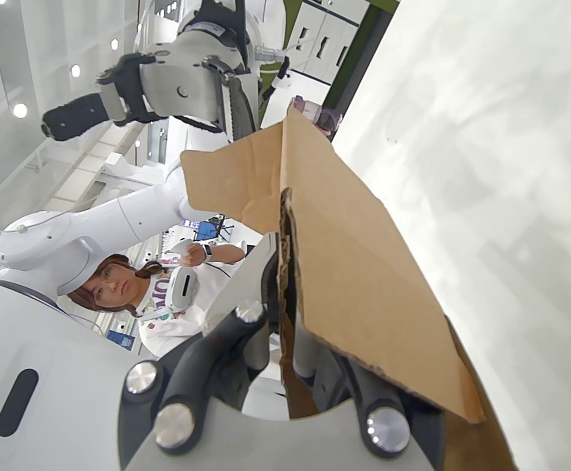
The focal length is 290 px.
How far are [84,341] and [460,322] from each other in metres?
0.463

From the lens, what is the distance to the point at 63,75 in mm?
4499

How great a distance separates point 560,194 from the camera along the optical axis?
18.2 centimetres

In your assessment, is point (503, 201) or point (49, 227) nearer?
point (503, 201)

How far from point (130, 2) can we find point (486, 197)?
7.701 m

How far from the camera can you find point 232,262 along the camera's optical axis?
1.012 metres

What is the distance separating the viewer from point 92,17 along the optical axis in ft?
15.252

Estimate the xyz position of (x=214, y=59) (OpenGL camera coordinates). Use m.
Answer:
(-0.050, 0.123, -0.190)

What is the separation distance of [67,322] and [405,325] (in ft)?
1.529

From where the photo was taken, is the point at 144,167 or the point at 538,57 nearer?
the point at 538,57

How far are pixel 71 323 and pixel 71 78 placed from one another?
6.153 m

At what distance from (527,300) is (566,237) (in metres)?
0.052

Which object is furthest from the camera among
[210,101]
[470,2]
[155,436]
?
[470,2]

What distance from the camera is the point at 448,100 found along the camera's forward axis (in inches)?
11.79

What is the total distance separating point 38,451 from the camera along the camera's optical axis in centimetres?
29.1

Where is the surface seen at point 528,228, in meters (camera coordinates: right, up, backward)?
(0.185, 0.005, -0.201)

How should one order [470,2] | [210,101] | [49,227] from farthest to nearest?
[49,227], [470,2], [210,101]

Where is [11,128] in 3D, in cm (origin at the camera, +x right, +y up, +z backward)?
(-406.1, 157.6, -395.7)

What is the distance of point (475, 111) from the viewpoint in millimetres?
264

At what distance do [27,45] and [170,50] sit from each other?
18.585ft

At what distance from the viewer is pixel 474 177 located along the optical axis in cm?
25.5

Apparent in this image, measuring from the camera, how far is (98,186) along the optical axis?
521.7cm

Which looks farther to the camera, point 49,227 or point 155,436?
point 49,227
